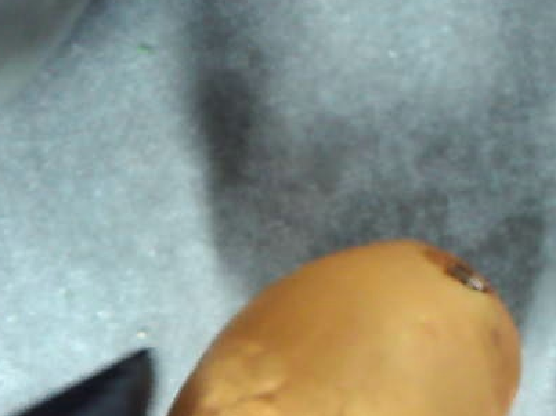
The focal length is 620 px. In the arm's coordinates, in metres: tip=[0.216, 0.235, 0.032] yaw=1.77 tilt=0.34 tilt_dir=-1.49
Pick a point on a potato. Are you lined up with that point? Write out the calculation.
Potato: pixel (332, 398)
Going straight down, the gripper lands at: (374, 393)
Error right in the image ≈ -0.001 m
Error up in the image ≈ 0.009 m
Image right, in the arm's axes = (cos(yaw), sin(yaw)) = (cos(1.77), sin(1.77)) = (-0.198, 0.980)
Image up, in the arm's axes = (-sin(yaw), cos(yaw)) = (-0.980, -0.198)
Move = error right * image right + error up * image up = -0.001 * (-0.198, 0.980) + 0.009 * (-0.980, -0.198) = (-0.009, -0.003) m
Target = tip + move = (0.216, 0.235) + (-0.009, -0.003) = (0.207, 0.232) m
Distance to move = sqrt((-0.009)^2 + (-0.003)^2) = 0.009 m
Lined up (within 0.02 m)? 0.009 < 0.02, so yes
